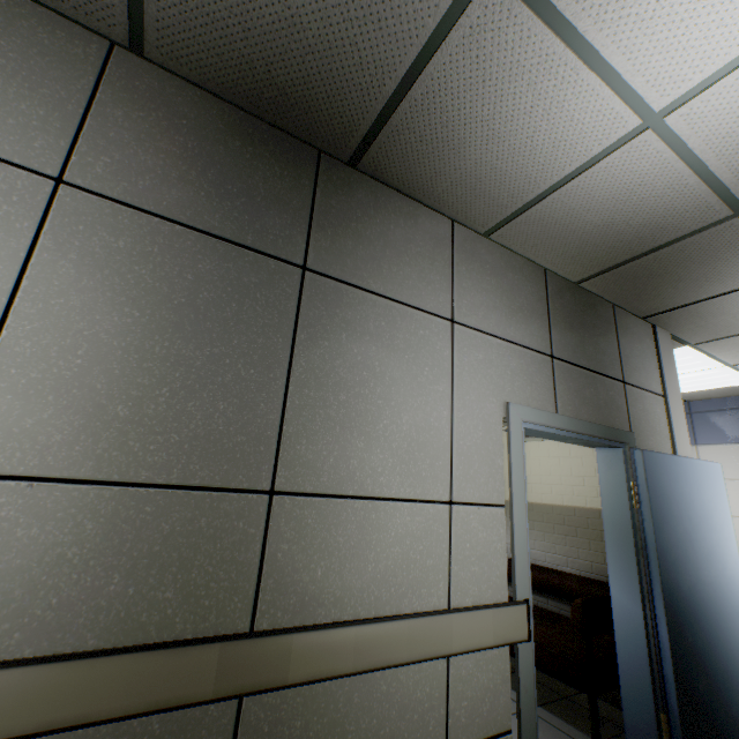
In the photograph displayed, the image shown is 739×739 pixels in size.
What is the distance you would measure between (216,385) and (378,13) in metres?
1.49

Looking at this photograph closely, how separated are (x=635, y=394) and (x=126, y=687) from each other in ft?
11.8

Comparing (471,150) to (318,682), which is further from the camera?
(471,150)

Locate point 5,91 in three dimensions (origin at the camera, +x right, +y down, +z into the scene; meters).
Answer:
(-1.27, -0.97, 1.29)

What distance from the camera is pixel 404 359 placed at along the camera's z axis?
6.29 ft

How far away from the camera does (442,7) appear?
4.29ft

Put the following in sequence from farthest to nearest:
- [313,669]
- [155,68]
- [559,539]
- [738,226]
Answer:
[559,539] > [738,226] > [155,68] > [313,669]

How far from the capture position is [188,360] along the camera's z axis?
1.39m

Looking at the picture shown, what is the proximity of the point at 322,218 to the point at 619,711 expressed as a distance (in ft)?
14.7

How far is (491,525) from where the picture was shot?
1963mm

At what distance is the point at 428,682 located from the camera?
5.23 feet

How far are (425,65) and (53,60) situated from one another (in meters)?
1.42

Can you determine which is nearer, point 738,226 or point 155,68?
point 155,68

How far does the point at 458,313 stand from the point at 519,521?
1214mm

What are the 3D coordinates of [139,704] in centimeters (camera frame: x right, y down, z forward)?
(-67, 98, 108)

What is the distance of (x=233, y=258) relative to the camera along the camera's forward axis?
1.57 meters

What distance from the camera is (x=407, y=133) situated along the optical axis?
1.79 metres

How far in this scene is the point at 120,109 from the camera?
1.47 m

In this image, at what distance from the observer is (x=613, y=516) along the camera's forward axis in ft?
8.89

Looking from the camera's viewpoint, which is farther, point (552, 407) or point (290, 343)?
point (552, 407)

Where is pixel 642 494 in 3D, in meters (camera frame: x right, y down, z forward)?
(1.96, 0.90, 2.65)

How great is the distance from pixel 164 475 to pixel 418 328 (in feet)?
4.45

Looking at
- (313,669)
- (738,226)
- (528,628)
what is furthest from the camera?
(738,226)
